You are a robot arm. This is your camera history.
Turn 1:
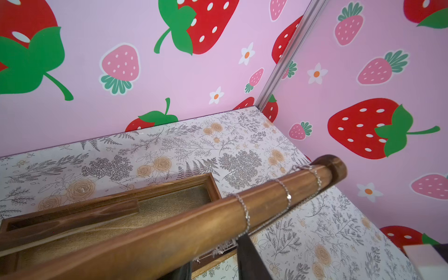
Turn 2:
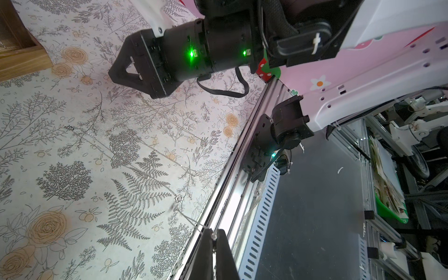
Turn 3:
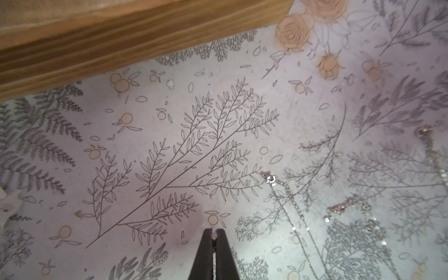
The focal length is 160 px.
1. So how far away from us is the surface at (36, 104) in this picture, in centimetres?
12 centimetres
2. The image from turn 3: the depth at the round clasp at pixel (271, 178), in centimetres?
12 centimetres
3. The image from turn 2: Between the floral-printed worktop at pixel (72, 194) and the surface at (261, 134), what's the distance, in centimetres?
38 centimetres
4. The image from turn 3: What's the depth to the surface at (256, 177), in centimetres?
12 centimetres
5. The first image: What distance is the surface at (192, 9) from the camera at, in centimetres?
30 centimetres
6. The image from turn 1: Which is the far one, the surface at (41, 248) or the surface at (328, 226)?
the surface at (328, 226)
